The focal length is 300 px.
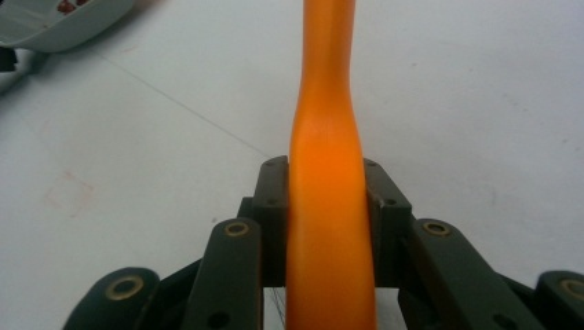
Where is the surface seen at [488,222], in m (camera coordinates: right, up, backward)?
(0.084, -0.024, -0.126)

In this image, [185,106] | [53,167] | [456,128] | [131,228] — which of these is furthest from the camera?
[53,167]

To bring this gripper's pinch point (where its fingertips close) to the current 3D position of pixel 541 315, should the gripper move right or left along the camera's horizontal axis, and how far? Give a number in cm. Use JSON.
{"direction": "right", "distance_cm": 3.9}

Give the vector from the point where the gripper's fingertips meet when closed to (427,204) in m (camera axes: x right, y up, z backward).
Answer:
(0.054, -0.012, -0.025)

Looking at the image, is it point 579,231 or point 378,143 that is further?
point 378,143

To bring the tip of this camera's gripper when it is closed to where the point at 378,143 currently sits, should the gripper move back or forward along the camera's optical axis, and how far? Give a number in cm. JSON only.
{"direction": "forward", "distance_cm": 4.5}

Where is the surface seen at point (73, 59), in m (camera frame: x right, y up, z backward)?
(-0.222, 0.107, -0.302)

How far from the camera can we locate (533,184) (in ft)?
0.415

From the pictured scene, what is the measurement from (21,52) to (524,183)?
1.590ft

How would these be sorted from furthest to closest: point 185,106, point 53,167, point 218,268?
point 53,167, point 185,106, point 218,268

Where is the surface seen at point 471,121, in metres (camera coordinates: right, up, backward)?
(0.089, 0.021, -0.146)

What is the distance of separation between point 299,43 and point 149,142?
12.8cm

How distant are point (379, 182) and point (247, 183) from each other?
10.0cm

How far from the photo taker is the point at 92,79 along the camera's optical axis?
0.275m

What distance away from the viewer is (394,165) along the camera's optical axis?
150 millimetres

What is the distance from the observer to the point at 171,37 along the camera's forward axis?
261mm

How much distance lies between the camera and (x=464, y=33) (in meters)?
0.168

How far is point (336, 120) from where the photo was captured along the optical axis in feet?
0.309

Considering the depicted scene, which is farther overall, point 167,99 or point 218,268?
point 167,99

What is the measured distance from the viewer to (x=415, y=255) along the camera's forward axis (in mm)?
68

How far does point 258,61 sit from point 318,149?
0.474ft

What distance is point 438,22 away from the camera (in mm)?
177

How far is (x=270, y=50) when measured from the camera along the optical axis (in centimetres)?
21.3

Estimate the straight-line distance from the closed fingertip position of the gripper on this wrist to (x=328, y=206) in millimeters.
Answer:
32

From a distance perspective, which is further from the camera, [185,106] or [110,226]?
[185,106]

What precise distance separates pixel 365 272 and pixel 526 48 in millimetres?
155

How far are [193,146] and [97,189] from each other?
0.263ft
